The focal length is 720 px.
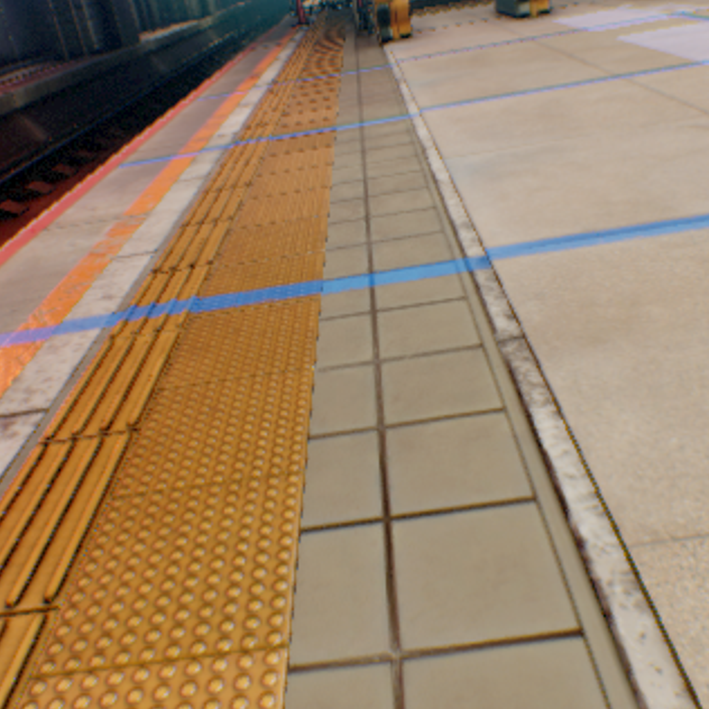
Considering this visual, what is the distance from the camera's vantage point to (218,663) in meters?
1.37

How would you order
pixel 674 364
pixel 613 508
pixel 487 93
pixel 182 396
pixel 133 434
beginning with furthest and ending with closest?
pixel 487 93
pixel 182 396
pixel 133 434
pixel 674 364
pixel 613 508

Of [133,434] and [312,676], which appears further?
[133,434]

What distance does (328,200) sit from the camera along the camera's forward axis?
376 centimetres

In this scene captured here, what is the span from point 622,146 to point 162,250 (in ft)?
7.95

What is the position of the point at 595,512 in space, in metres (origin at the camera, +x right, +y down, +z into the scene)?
(0.51, 0.32, 1.53)

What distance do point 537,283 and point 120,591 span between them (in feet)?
5.25

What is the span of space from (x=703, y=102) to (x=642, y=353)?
3003 millimetres

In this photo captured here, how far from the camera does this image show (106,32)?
19.6 m

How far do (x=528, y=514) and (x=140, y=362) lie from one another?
144 cm

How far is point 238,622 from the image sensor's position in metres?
1.44

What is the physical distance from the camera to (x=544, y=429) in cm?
180

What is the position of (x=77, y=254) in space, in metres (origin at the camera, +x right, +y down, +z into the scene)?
(-1.44, -0.53, 3.72)

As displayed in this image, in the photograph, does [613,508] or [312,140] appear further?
[312,140]

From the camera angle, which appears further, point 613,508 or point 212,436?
point 212,436

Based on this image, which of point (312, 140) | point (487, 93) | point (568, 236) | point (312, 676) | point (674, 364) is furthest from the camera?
point (487, 93)

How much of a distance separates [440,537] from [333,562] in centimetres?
23

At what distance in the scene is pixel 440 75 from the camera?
666 centimetres

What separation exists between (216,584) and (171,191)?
11.3ft

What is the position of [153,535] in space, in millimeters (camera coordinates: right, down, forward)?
(-460, 406, 1704)

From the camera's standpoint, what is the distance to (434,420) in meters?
1.91

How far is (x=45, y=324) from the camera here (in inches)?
117

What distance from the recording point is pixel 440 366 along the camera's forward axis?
2135 mm
